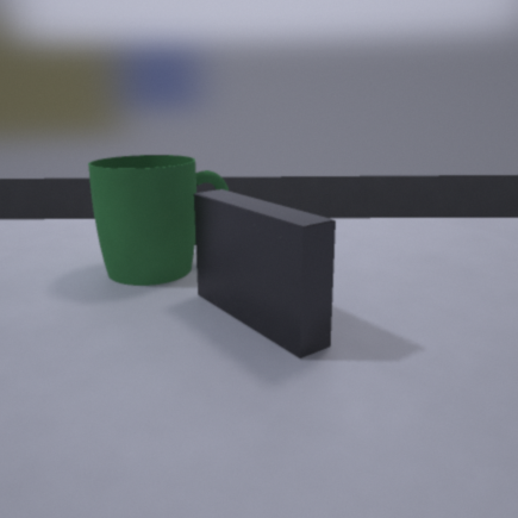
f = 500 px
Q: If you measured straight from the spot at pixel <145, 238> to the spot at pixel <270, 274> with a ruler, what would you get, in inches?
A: 4.9 in
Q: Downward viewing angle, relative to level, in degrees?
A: 19°
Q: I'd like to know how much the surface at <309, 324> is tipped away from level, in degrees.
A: 90°
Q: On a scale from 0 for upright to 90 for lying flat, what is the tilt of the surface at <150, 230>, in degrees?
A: 3°
